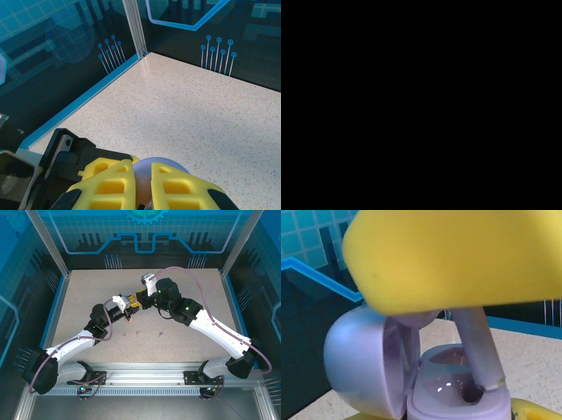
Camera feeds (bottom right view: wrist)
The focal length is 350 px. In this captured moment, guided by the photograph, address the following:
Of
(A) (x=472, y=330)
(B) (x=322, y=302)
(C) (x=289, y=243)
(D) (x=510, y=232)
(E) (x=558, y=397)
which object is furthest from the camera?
(B) (x=322, y=302)

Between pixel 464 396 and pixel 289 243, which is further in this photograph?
pixel 289 243

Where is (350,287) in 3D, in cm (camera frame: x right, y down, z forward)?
(-13.8, -5.5, 69.5)

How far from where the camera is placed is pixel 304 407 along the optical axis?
652 millimetres

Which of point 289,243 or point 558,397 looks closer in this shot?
point 558,397

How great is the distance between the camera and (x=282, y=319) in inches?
23.66

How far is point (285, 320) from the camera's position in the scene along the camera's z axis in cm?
60.5

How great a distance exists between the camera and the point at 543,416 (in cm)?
7.3

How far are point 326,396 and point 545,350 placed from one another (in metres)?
0.43

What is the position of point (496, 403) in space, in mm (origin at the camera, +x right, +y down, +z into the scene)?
(13, 15, 60)

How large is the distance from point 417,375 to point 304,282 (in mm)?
588

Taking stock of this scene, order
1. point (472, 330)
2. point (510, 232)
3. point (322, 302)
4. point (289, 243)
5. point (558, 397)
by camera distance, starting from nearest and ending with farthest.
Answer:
1. point (510, 232)
2. point (472, 330)
3. point (558, 397)
4. point (289, 243)
5. point (322, 302)

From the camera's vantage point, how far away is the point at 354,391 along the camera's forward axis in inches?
2.49

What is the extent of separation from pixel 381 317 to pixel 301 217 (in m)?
0.59

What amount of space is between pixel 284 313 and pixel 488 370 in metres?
0.59

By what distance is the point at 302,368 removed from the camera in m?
0.64

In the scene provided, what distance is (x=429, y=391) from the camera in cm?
6.7

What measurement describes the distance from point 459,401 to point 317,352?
62.8cm

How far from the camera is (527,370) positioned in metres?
0.62

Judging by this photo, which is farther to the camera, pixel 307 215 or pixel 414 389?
pixel 307 215

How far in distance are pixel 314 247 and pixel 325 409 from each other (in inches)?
11.26

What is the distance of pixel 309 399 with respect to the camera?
2.162 ft

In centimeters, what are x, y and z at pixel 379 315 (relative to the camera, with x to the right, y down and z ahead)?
(-0.8, 0.0, 6.7)
